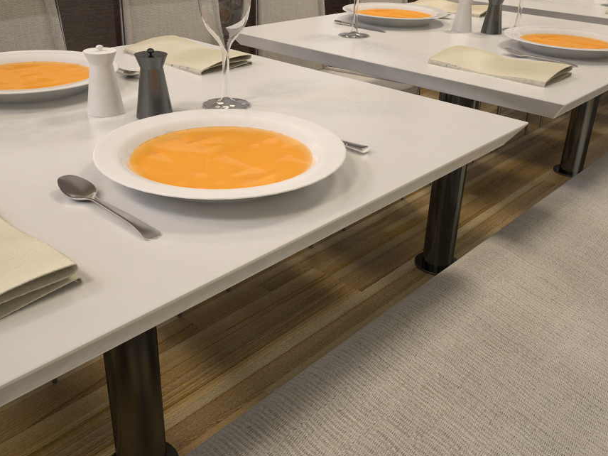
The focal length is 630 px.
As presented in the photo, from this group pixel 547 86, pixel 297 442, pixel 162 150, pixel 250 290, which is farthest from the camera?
pixel 250 290

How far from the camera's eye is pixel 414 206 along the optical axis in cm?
251

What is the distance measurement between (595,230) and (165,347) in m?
1.09

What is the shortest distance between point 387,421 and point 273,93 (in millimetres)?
624

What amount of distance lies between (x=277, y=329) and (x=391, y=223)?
781 mm

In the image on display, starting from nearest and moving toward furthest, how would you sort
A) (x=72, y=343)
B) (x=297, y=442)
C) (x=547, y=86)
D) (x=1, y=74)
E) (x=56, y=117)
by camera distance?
(x=72, y=343)
(x=297, y=442)
(x=56, y=117)
(x=1, y=74)
(x=547, y=86)

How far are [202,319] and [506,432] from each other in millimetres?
1117

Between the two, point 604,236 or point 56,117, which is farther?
point 604,236

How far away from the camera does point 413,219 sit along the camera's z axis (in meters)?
2.40

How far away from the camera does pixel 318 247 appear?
2.19 metres

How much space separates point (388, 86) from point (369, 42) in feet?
2.35

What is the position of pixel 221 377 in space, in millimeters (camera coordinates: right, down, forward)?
(-205, 372, 1593)

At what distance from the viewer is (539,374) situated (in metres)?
0.92

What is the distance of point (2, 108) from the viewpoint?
1022mm

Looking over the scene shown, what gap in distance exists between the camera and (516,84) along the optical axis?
126cm

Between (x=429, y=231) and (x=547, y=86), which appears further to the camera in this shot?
(x=429, y=231)

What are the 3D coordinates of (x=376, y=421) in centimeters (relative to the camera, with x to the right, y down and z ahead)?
(9, 24, 80)

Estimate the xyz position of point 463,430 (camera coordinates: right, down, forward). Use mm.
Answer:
(203, 256, 815)

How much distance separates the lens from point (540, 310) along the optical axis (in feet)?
3.41

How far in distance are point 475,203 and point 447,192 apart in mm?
661

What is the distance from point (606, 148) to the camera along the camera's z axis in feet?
10.4

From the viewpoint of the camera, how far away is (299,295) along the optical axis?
75.9 inches

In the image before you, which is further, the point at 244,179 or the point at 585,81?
the point at 585,81
